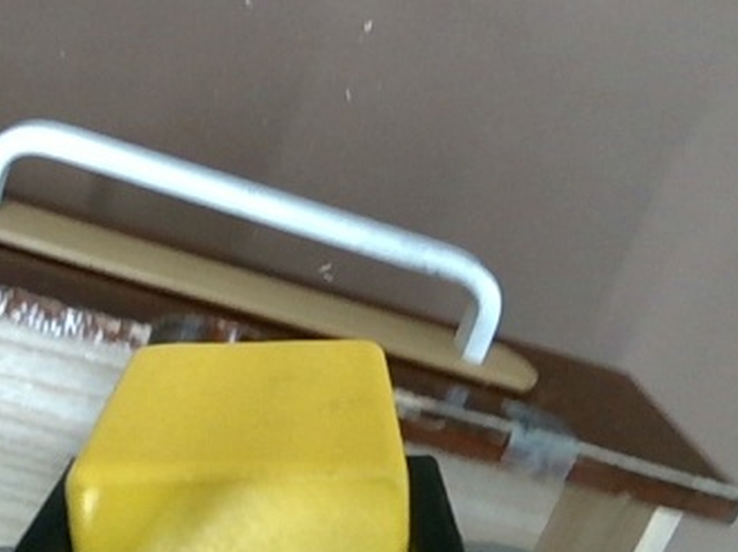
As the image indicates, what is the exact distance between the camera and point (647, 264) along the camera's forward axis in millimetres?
457

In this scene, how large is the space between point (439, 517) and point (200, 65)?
0.956 feet

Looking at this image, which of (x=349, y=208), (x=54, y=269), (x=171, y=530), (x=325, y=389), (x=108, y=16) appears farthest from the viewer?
(x=349, y=208)

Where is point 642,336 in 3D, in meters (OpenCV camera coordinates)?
(0.144, 0.031, 0.475)

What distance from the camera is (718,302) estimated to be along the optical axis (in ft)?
1.550

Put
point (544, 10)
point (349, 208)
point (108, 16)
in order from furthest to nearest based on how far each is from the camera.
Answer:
point (349, 208)
point (544, 10)
point (108, 16)

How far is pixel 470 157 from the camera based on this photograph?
1.375 ft

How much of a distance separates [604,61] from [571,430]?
20.9 cm

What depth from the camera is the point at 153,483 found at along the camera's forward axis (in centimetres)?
12.9

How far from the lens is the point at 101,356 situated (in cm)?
29.7

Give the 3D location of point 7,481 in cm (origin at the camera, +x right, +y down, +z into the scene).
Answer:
(-13.0, 7.4, 31.1)

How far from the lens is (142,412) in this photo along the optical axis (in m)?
0.147

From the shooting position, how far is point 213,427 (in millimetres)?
142

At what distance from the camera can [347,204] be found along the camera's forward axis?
0.420 meters

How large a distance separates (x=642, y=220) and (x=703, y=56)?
3.35 inches

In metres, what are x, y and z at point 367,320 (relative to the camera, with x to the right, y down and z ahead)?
(-0.001, 0.014, 0.280)

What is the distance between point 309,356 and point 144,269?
4.02 inches

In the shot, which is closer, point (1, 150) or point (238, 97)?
point (1, 150)

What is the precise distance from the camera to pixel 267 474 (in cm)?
13.0

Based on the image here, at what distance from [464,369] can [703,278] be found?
24.0cm

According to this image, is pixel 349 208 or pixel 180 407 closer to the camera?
pixel 180 407

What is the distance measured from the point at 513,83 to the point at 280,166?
0.117 meters
